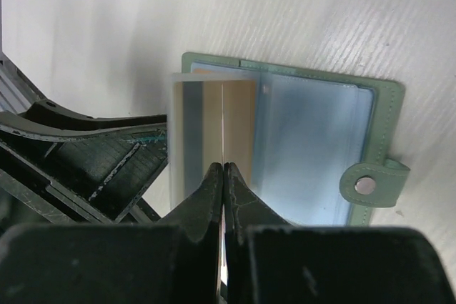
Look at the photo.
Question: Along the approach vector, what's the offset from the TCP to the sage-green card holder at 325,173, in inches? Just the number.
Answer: 0.8

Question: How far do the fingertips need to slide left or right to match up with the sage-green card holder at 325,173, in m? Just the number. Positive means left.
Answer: -0.063

